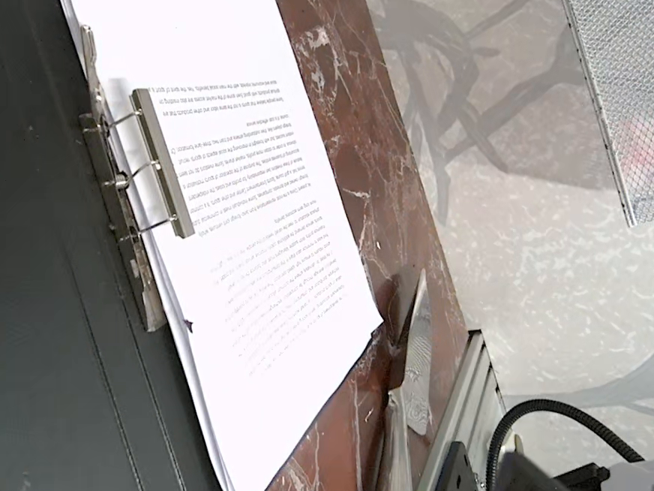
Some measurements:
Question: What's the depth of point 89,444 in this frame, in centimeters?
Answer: Estimated at 19.3 cm.

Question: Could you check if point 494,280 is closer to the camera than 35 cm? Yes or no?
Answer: No.

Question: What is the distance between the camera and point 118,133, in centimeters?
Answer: I'd estimate 22.4 cm.

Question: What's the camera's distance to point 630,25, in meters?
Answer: 0.587 m.

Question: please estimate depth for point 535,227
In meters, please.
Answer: 0.685 m from the camera.

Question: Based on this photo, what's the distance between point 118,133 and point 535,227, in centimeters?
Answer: Roughly 58.0 cm in a straight line.

